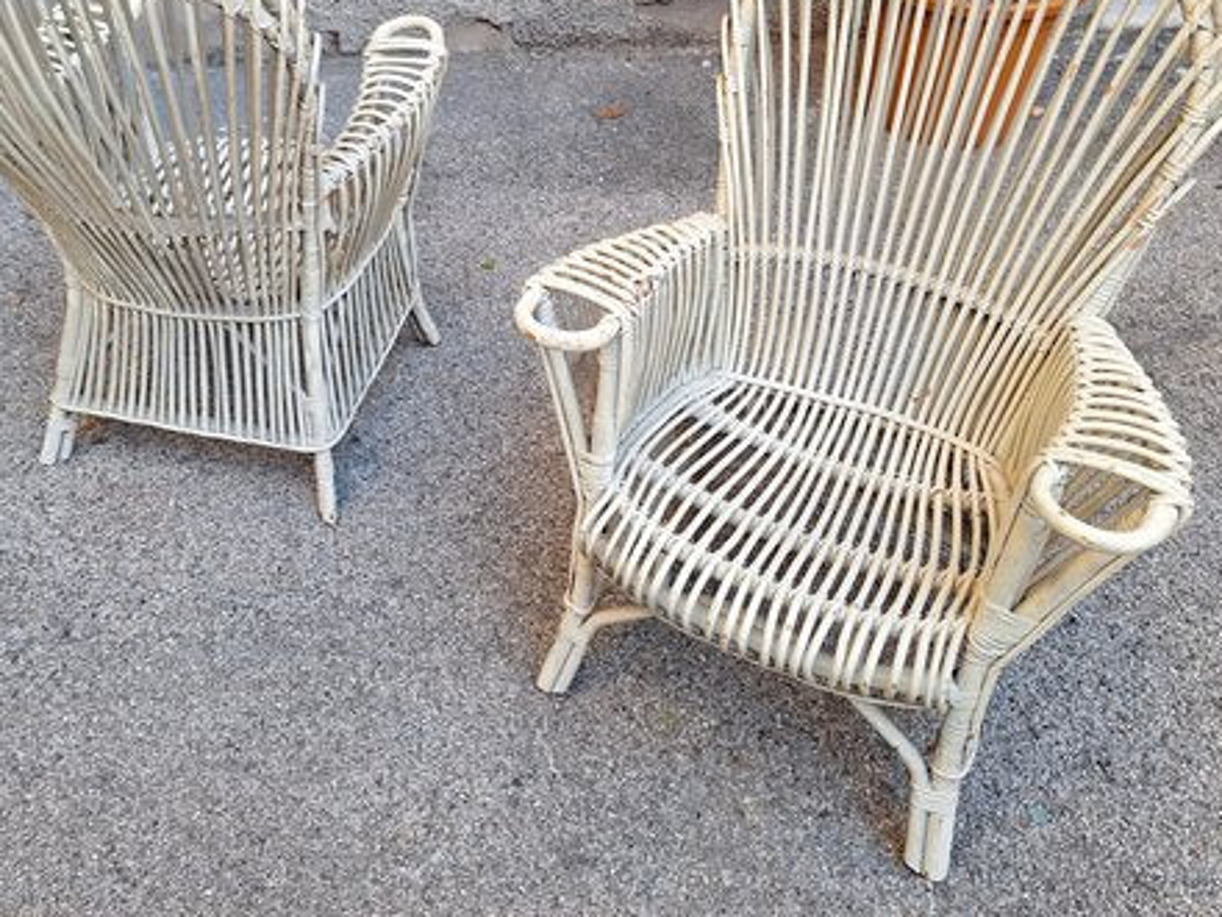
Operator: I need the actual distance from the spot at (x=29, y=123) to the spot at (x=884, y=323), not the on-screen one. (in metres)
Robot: 1.07 meters.
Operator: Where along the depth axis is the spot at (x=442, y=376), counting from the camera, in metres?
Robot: 2.38 meters.
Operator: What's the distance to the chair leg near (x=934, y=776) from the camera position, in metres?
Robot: 1.65 meters.
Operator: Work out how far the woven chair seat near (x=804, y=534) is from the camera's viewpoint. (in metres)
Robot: 1.68 meters.
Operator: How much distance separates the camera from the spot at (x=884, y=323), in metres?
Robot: 1.88 meters.
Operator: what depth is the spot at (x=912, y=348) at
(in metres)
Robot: 1.86 meters.
